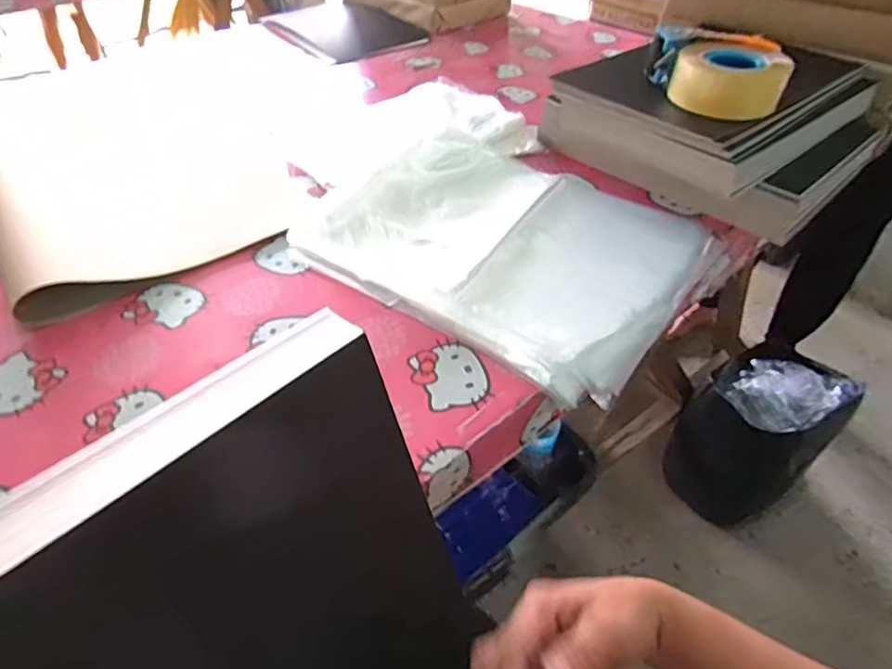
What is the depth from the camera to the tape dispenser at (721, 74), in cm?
70.8
